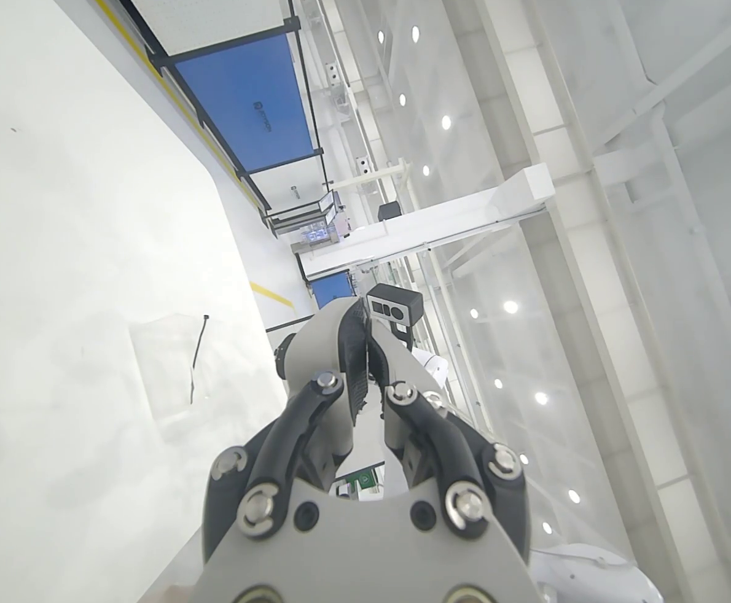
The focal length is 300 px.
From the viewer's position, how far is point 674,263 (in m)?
2.19

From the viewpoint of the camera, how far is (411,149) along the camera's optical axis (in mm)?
4728

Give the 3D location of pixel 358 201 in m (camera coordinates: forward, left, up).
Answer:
(4.879, 0.117, 1.697)

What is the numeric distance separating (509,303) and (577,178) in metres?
1.62

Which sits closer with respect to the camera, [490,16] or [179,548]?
[179,548]

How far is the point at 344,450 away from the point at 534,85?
3.74 metres

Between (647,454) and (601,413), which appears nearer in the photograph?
(647,454)

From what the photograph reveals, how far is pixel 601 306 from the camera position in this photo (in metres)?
2.52

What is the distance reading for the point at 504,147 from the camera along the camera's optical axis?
131.40 inches

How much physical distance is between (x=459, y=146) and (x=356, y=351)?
441.5cm

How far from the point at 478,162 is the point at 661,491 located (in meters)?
3.88

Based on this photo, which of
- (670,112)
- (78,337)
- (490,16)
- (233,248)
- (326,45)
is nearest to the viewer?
(78,337)

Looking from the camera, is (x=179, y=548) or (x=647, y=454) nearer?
(x=179, y=548)

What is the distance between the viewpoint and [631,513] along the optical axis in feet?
8.72

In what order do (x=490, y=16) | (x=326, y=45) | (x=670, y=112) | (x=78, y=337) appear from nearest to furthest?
(x=78, y=337) → (x=670, y=112) → (x=490, y=16) → (x=326, y=45)

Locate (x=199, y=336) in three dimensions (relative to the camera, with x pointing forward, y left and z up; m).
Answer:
(0.377, 0.227, -0.049)

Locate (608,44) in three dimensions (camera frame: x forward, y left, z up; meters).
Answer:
(2.200, -1.888, 2.005)

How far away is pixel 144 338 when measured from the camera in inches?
10.89

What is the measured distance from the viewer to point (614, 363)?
2.46m

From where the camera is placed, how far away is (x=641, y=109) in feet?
6.94

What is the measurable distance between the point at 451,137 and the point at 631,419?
3.79 metres

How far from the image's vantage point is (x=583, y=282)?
2548 millimetres

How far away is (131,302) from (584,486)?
4.56m
